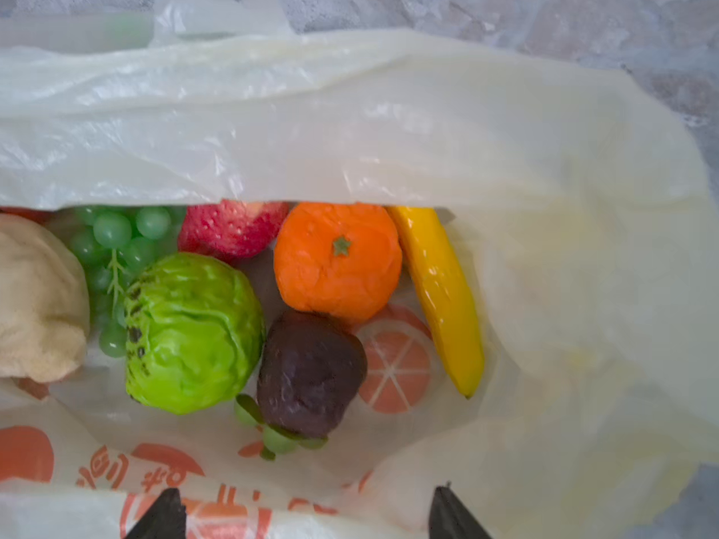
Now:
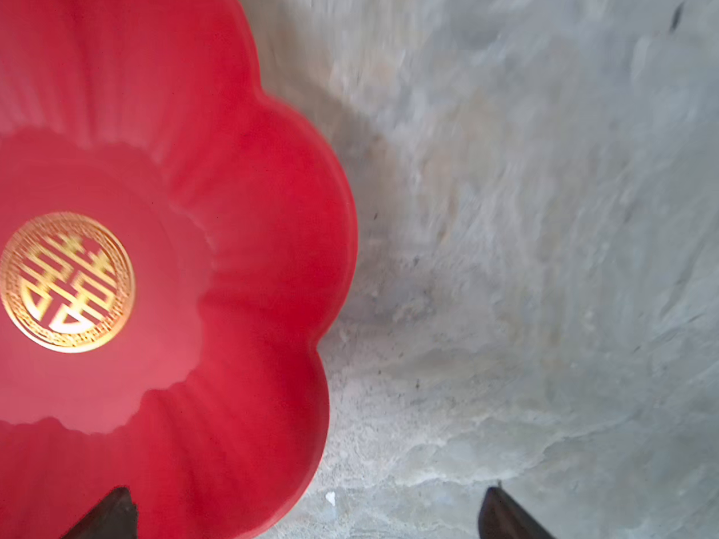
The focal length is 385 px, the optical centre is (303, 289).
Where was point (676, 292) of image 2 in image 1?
out of view
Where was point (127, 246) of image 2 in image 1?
out of view
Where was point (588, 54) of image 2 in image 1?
[713, 492]
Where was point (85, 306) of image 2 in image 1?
out of view
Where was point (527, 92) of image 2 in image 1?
[659, 524]
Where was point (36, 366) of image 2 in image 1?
out of view
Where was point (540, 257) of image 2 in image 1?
out of view
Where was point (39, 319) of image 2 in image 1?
out of view
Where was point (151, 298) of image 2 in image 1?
out of view
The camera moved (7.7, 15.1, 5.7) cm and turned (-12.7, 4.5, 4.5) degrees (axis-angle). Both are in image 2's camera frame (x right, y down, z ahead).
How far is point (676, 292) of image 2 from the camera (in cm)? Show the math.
In image 1: out of view, so can't triangulate
Estimated depth ~ 21.2 cm
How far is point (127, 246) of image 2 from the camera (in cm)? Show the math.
In image 1: out of view, so can't triangulate
Estimated depth ~ 18.5 cm
